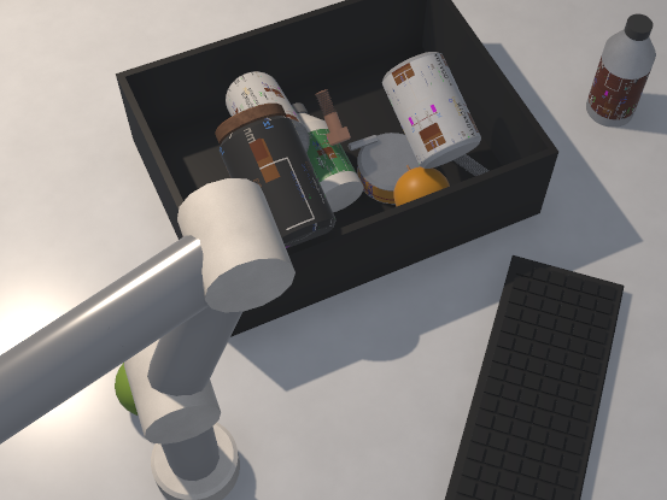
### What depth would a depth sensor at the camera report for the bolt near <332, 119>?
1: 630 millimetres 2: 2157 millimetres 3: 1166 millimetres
3

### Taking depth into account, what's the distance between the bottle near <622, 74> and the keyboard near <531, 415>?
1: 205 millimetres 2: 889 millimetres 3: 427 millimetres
3

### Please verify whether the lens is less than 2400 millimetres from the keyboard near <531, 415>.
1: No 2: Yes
2

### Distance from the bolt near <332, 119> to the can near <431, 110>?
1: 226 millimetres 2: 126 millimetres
2

